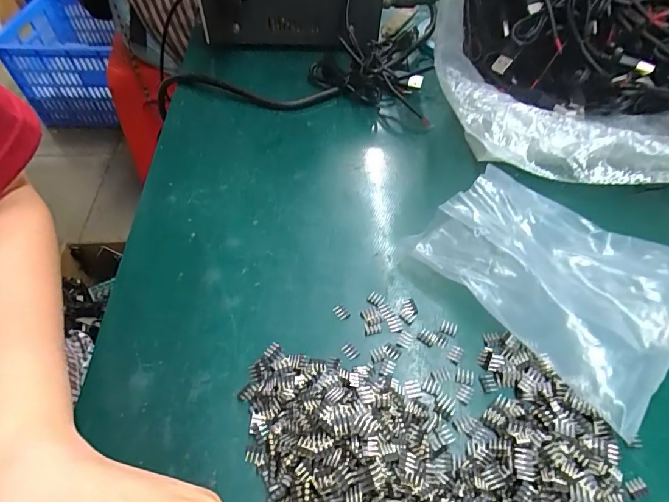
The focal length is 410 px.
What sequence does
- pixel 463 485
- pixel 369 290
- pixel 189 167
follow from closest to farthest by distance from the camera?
1. pixel 463 485
2. pixel 369 290
3. pixel 189 167

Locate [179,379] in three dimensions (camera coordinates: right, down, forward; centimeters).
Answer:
(-8.7, 7.2, 22.9)

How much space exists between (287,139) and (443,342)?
0.214 metres

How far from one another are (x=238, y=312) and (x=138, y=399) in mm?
72

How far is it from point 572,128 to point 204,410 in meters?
0.320

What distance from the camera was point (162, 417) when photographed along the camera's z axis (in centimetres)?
21.5

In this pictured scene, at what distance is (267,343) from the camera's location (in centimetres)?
24.1

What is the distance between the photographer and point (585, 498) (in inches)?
7.43

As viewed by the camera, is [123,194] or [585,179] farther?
[123,194]

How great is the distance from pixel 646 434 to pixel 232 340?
0.750 feet

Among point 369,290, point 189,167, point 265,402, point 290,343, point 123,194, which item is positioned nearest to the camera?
point 265,402

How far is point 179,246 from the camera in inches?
11.21

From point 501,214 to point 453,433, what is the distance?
14.2 cm

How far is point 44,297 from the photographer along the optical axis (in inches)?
8.42

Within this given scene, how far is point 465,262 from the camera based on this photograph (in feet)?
0.906

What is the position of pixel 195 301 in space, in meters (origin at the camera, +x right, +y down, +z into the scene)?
(-0.088, 0.032, 0.256)

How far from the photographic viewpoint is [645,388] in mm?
210

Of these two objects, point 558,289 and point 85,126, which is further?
point 85,126

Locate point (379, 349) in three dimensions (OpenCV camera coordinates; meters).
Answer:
(0.026, 0.058, 0.242)

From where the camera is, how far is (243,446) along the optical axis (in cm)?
20.8

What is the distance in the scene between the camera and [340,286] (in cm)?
26.7

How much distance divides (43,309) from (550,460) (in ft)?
0.862

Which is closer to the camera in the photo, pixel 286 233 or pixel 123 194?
pixel 286 233
